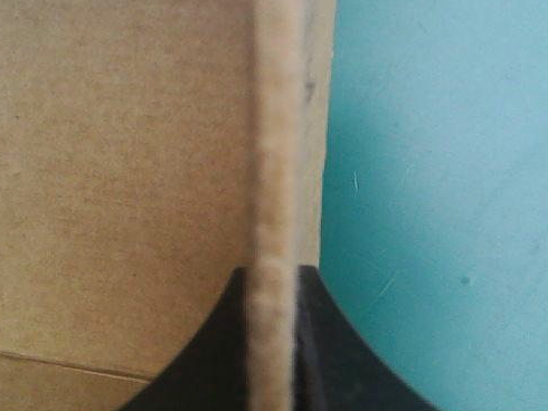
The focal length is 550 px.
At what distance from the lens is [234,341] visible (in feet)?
0.29

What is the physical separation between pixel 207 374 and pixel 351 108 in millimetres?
249

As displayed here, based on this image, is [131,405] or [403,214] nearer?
[131,405]

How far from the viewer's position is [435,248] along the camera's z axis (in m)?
0.30

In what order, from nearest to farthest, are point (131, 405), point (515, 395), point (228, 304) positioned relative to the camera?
1. point (131, 405)
2. point (228, 304)
3. point (515, 395)

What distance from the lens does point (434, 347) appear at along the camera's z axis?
0.30 m

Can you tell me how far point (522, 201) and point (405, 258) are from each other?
6.7 centimetres

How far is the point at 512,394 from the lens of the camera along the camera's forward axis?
0.29m

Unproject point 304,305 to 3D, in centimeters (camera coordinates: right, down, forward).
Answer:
(0.6, 1.8, 10.1)

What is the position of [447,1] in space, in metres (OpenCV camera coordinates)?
(0.096, -0.113, 0.299)

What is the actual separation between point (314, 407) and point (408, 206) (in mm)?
240

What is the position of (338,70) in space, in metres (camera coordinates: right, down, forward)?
(0.037, -0.077, 0.312)

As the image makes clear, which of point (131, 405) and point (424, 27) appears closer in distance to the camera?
point (131, 405)

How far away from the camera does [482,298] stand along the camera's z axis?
0.29m

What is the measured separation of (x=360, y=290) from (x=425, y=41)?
0.14 metres

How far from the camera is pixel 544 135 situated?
288mm

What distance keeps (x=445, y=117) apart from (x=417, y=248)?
7.2cm

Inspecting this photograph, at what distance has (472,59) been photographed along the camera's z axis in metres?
0.30

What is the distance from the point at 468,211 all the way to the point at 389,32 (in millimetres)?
108

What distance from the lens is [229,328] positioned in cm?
9.3

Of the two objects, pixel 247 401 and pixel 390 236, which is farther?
pixel 390 236

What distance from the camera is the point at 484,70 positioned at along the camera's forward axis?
295 mm

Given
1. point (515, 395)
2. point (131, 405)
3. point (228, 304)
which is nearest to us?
point (131, 405)
